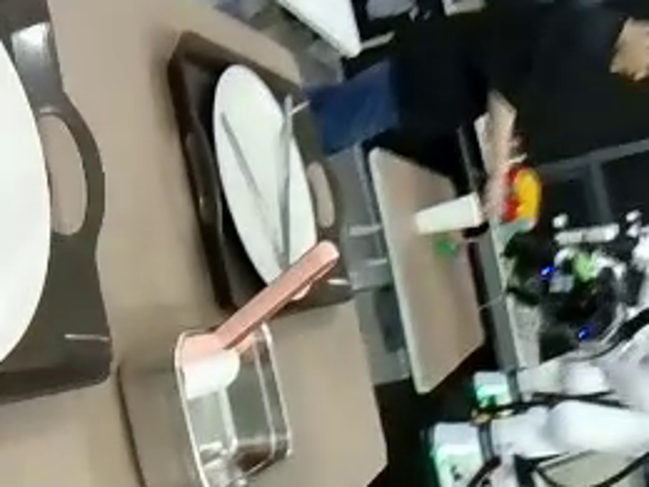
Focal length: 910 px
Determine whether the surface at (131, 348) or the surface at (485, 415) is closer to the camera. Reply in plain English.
The surface at (131, 348) is closer to the camera.
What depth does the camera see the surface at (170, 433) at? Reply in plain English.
The surface at (170, 433) sits about 59.8 centimetres away.
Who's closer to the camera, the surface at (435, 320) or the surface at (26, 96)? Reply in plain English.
It's the surface at (26, 96).
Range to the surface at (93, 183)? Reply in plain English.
The surface at (93, 183) sits about 59.8 centimetres away.
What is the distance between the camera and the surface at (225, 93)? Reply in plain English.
Around 91.9 centimetres.
